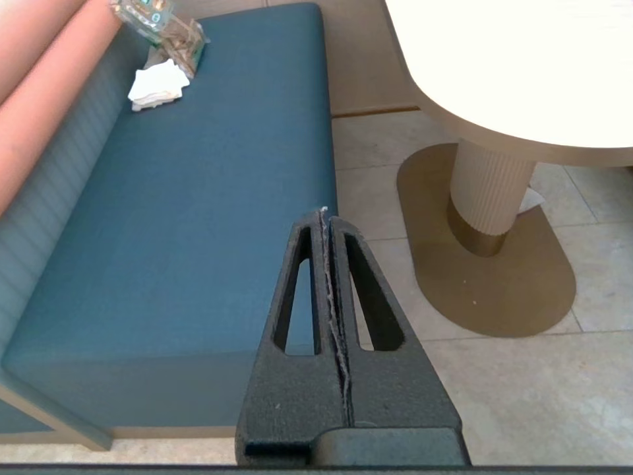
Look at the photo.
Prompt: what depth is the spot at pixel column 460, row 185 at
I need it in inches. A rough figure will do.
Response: Around 45 in.

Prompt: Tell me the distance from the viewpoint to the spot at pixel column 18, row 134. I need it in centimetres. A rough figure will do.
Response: Its depth is about 65 cm.

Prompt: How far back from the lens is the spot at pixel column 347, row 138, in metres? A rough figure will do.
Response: Around 1.58 m.

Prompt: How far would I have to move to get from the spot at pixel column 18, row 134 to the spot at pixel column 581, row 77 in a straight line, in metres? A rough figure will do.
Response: It comes to 0.76 m.

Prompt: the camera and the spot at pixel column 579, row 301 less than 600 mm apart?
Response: no

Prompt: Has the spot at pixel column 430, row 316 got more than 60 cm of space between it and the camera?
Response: yes

